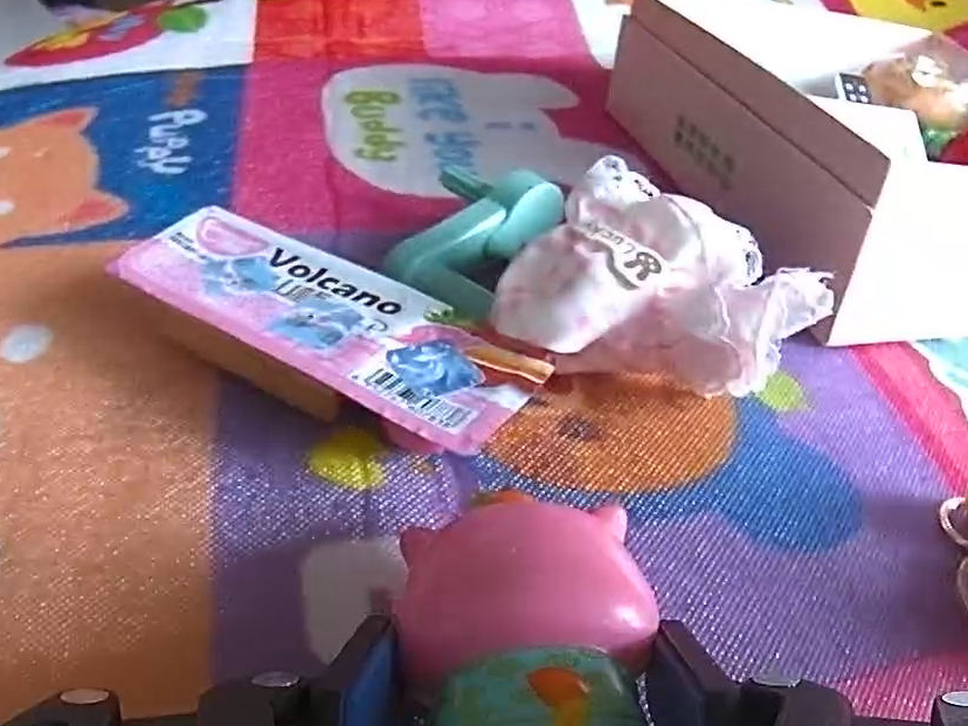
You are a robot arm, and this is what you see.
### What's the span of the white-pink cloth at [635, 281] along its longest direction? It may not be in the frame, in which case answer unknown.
The actual length of the white-pink cloth at [635, 281] is close to 0.067 m.

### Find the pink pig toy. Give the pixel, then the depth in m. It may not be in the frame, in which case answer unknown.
[517, 596], 0.132 m

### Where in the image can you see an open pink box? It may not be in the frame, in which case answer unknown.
[905, 208]

